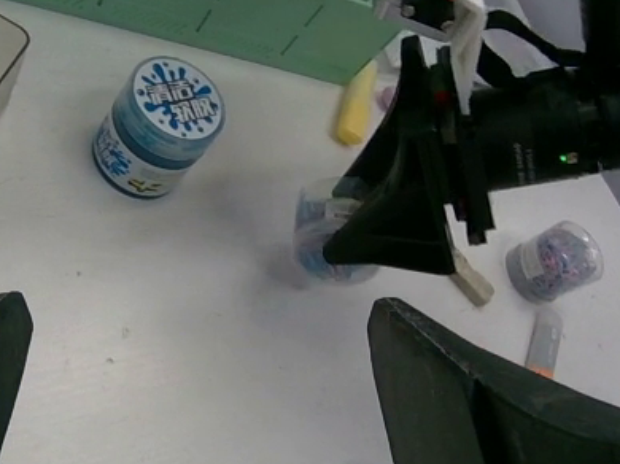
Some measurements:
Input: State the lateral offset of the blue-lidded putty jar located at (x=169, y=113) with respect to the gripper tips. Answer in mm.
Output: left: 25 mm
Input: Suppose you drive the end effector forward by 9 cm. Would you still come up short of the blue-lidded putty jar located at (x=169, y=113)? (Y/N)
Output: Y
